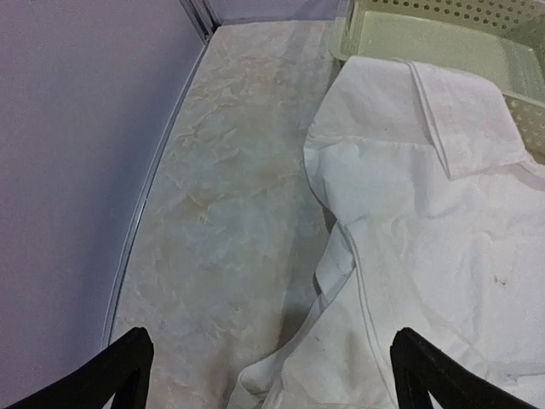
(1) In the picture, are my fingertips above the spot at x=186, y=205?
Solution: no
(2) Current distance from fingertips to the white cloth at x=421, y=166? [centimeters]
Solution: 22.2
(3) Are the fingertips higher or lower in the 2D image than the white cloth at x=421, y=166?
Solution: lower
